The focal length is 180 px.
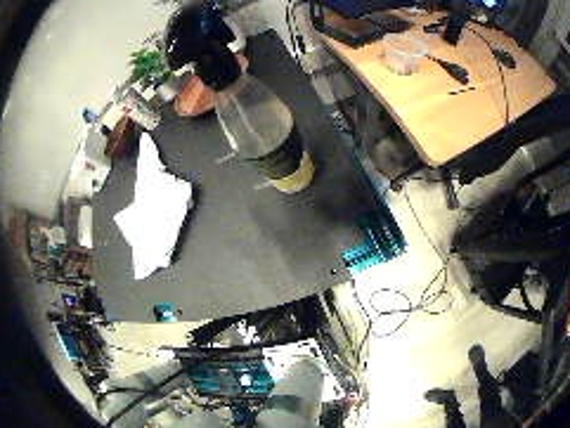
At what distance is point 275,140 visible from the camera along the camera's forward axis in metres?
0.167

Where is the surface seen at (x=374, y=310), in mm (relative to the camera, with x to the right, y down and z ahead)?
(534, 641, 972)

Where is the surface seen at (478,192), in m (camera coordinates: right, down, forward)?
(1.411, -0.092, 0.804)

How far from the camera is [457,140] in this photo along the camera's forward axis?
0.238 m

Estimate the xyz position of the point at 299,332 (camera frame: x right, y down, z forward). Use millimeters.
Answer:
(41, 529, 723)

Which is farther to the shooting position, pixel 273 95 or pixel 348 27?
pixel 348 27

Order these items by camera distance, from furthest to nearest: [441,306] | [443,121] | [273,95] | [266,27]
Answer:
1. [441,306]
2. [266,27]
3. [443,121]
4. [273,95]

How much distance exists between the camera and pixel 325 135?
1.055 feet

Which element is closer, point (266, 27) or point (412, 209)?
point (266, 27)

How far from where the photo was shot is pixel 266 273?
1.041ft

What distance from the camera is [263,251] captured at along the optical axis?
0.324m

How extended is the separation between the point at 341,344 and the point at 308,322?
0.302m

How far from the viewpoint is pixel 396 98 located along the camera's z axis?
295 mm

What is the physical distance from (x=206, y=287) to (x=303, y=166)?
1.015ft

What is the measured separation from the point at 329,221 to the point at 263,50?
23.53 inches

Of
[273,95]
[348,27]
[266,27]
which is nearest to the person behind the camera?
[273,95]

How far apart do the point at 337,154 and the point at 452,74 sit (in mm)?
443

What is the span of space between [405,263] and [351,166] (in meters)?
1.002

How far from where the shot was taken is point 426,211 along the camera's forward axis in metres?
0.940

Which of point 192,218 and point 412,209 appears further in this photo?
point 412,209

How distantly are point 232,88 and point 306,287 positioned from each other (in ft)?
0.955

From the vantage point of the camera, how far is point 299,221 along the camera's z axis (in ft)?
1.025

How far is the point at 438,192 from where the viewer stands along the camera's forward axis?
923mm
